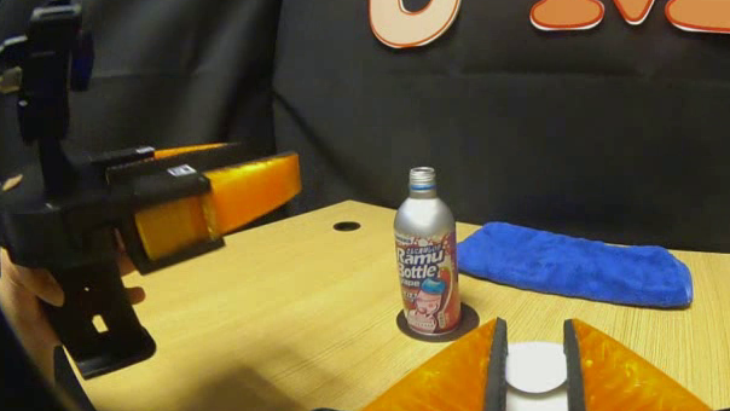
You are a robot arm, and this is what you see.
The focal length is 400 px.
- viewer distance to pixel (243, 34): 996 mm
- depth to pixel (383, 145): 848 mm
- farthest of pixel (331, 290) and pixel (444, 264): Pixel (331, 290)
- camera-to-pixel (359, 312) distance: 479 mm
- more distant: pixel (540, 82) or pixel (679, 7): Pixel (540, 82)
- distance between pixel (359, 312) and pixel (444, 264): 163 mm
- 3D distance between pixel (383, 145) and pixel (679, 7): 655 mm
